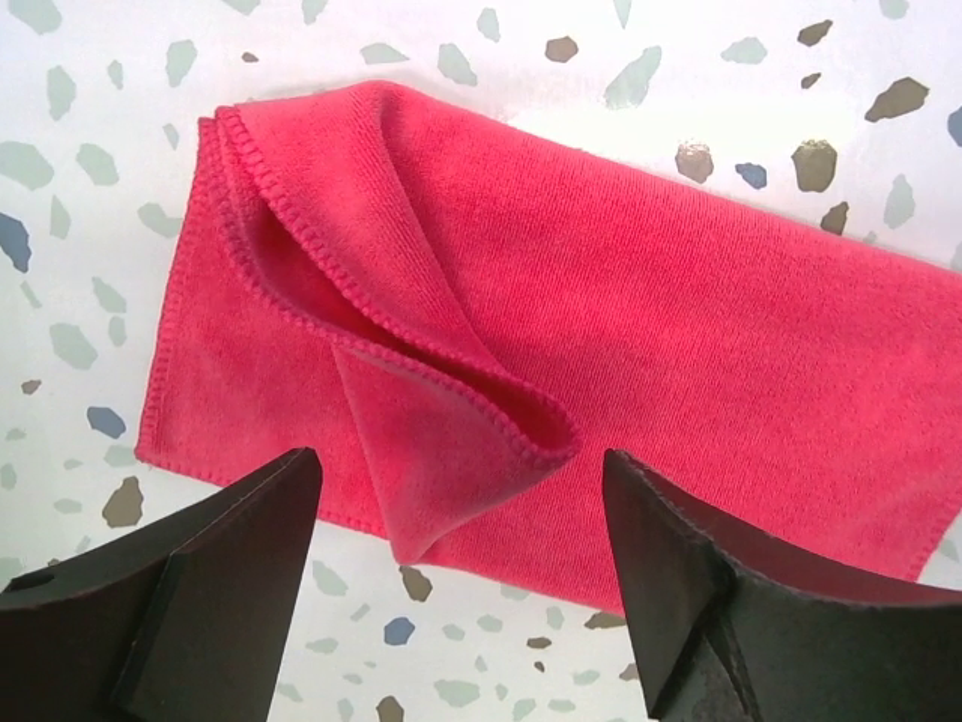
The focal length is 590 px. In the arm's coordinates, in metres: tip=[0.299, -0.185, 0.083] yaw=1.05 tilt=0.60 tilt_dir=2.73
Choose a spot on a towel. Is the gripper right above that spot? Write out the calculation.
Towel: at (423, 292)
Where the gripper would land: (465, 435)
Offset right in the picture ≈ -0.016 m
Offset up in the picture ≈ 0.038 m
Picture right, in the arm's axes = (cos(yaw), sin(yaw)) = (cos(1.05), sin(1.05)) = (0.498, 0.867)
Picture up, in the arm's axes = (-sin(yaw), cos(yaw)) = (-0.867, 0.498)
Move = offset right × picture right + offset up × picture up = -0.016 × (0.498, 0.867) + 0.038 × (-0.867, 0.498) = (-0.041, 0.005) m
New position = tip + move = (0.299, -0.185) + (-0.041, 0.005) = (0.258, -0.180) m
Length of the move = √((-0.041)² + 0.005²) = 0.041 m
Lined up (within 0.02 m)? 0.041 ≥ 0.02, so no
